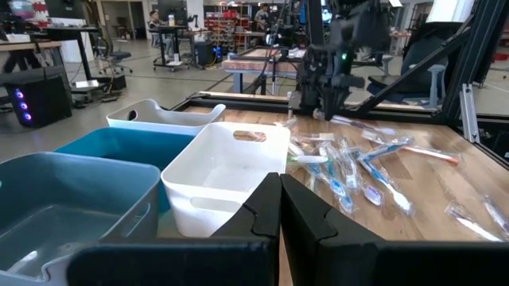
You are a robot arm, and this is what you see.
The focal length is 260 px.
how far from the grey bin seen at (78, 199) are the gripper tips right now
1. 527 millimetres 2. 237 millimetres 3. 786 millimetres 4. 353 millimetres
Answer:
4.
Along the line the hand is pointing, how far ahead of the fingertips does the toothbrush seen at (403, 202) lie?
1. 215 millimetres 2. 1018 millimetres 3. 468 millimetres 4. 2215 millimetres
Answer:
1.
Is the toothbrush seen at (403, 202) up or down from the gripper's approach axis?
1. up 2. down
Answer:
2.
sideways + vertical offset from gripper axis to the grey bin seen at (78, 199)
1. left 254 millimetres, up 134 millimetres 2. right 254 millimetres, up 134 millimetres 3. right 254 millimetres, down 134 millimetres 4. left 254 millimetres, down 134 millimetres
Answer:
4.
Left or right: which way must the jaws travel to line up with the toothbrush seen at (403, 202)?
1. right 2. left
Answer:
1.
